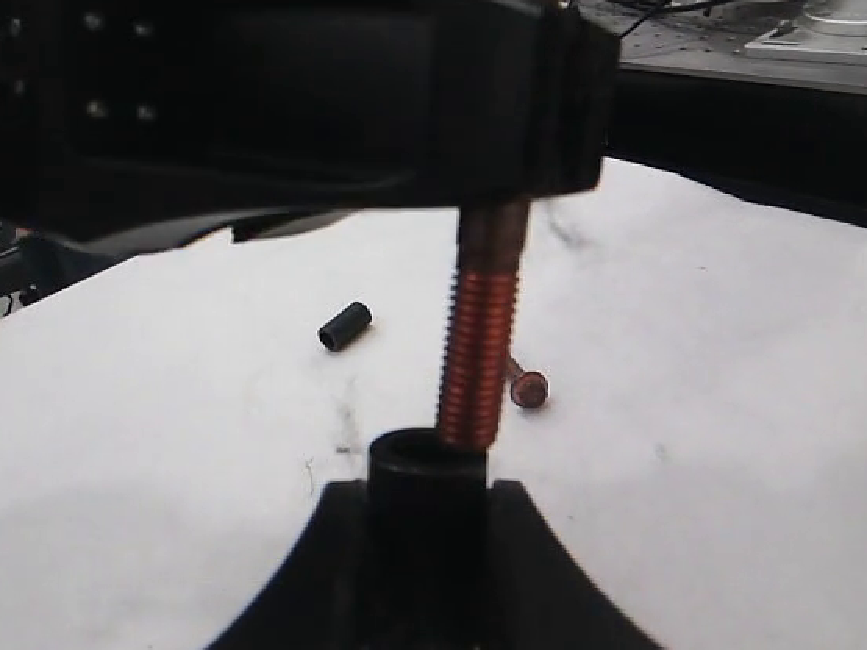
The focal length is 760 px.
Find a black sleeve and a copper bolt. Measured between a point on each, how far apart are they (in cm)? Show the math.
Black sleeve: pixel (424, 577), depth: about 10.5 cm
Copper bolt: pixel (481, 333), depth: about 10.6 cm
Gap in the image plane: about 3.4 cm
Depth gap = 10.6 - 10.5 = 0.1 cm
Distance = sqrt(gap in the image plane^2 + depth gap^2) = sqrt(3.4^2 + 0.1^2) = 3.4 cm
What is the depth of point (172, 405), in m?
0.48
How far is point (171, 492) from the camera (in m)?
0.41
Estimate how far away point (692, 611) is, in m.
0.28
